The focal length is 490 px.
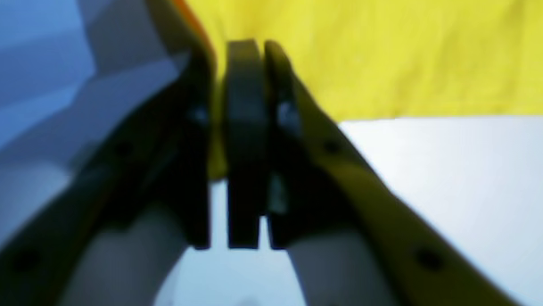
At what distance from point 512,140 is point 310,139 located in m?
0.113

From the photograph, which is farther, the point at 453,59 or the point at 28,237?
the point at 453,59

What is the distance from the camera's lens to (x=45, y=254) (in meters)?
0.063

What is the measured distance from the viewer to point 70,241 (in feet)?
0.214

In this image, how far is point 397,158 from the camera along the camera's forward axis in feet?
0.517

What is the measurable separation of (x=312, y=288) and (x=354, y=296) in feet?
0.064

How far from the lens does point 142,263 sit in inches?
3.37

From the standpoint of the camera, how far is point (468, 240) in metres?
0.179

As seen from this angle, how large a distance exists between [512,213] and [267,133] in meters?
0.124

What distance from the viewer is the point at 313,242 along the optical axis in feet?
0.291

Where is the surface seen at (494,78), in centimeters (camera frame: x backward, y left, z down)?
(-15.8, -7.0, -2.4)

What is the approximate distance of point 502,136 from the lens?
0.170m

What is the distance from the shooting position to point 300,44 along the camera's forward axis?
134mm

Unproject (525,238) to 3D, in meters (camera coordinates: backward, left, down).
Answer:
(-0.188, -0.092, 0.030)

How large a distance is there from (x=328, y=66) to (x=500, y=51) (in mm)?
58

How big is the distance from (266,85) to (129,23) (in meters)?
0.043

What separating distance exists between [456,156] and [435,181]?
1.1cm

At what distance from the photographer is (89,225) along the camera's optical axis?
6.8 centimetres

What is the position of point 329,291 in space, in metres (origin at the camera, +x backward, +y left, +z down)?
(-0.084, -0.009, 0.023)
